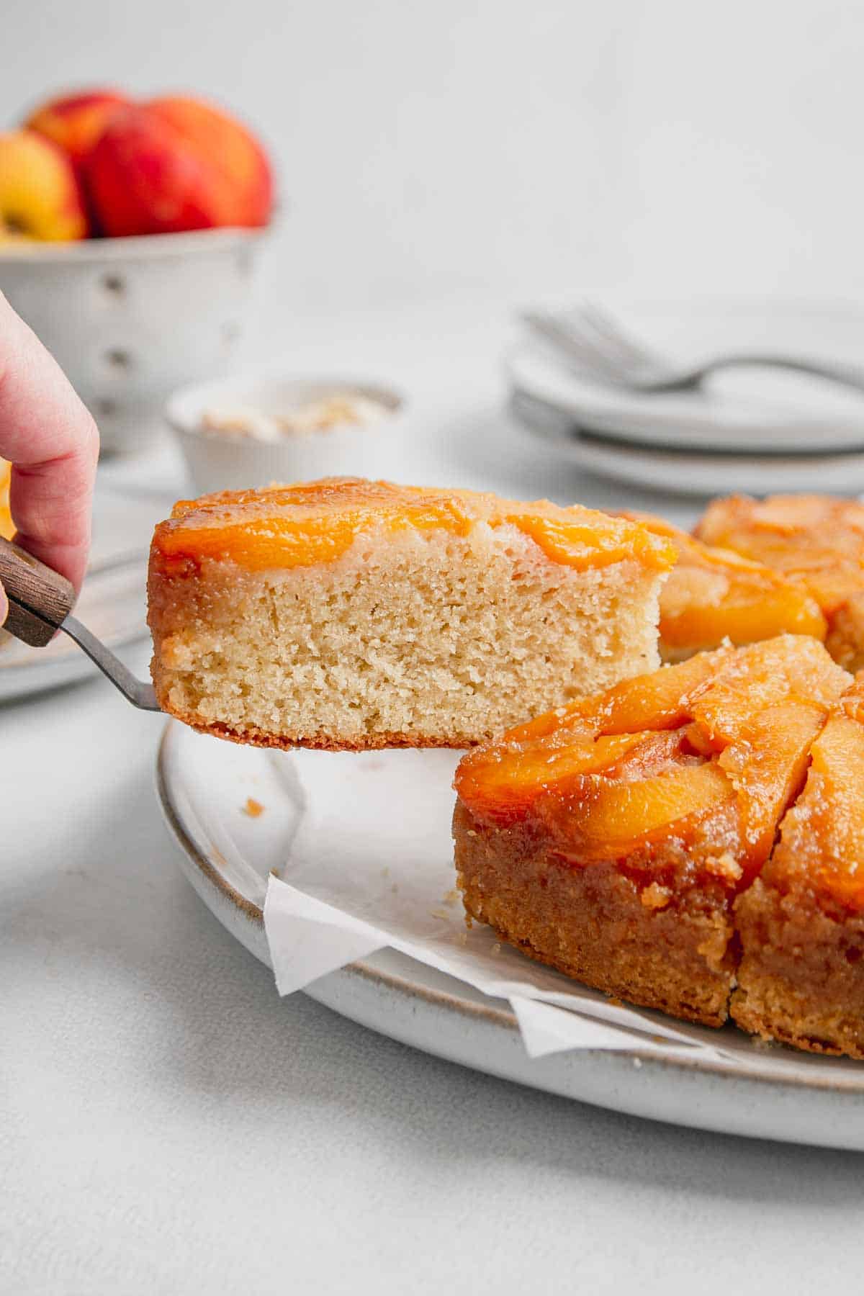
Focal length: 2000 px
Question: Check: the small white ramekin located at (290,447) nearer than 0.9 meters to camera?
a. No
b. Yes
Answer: b. Yes

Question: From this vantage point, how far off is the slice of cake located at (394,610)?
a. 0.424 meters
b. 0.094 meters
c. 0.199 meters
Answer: a. 0.424 meters

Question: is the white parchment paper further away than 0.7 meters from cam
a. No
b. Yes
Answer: a. No

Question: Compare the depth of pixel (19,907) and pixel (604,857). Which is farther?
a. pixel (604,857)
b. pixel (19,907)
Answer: b. pixel (19,907)

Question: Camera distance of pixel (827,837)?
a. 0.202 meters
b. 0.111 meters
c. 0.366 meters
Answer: c. 0.366 meters

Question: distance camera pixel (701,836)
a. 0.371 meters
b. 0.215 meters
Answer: a. 0.371 meters

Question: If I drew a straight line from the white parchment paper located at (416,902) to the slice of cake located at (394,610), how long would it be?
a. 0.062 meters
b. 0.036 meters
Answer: a. 0.062 meters

